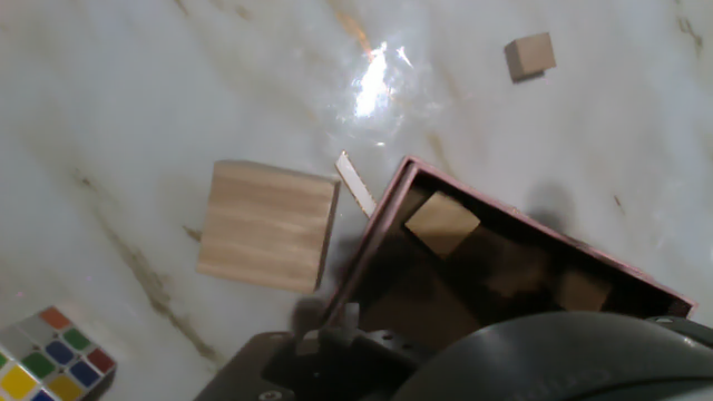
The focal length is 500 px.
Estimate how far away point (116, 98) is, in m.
0.30
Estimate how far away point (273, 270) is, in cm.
25.2
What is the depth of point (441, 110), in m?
0.30
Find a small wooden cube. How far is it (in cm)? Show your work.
Location: (528, 50)
Endpoints: (525, 38), (535, 74)
Size in the image = √((535 − 525)² + (74 − 38)²) = 37 px
Actual size ≈ 2.1 cm
Distance from the camera = focal length × actual size / size in the image = 500 × 2.1 / 37 = 28.4 cm
